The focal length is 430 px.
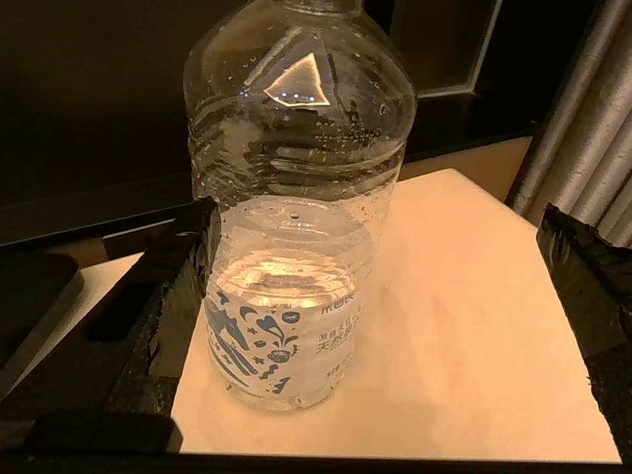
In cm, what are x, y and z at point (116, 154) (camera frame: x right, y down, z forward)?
(-18.4, -7.7, 40.4)

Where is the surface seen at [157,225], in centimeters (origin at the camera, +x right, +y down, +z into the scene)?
(-12.7, -0.9, 34.9)

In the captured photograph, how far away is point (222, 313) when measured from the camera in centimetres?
14.9

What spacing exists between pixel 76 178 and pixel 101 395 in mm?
368

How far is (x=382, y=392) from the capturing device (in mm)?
205

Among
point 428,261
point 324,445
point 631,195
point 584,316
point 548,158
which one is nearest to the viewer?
point 584,316

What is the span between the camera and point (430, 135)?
598 mm

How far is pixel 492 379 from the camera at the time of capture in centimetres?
21.5

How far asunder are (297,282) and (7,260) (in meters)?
0.16

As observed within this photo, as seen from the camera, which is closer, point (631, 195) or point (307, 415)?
point (307, 415)

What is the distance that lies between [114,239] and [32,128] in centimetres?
14.9

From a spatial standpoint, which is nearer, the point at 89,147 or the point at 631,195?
the point at 89,147

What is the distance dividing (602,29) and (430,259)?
1.590 feet

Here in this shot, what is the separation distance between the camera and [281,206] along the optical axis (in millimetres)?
126

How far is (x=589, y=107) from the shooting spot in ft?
1.86

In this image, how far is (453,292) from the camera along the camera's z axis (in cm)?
26.2

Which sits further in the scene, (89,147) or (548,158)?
(548,158)

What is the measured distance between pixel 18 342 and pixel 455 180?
12.88 inches

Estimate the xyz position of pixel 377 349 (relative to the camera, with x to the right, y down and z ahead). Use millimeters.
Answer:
(33, 60, 225)

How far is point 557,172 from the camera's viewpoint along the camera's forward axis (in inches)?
25.00

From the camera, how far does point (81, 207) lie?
1.107ft

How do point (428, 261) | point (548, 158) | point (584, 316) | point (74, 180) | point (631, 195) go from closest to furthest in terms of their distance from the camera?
point (584, 316) → point (428, 261) → point (74, 180) → point (631, 195) → point (548, 158)

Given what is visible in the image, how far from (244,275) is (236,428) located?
0.286ft
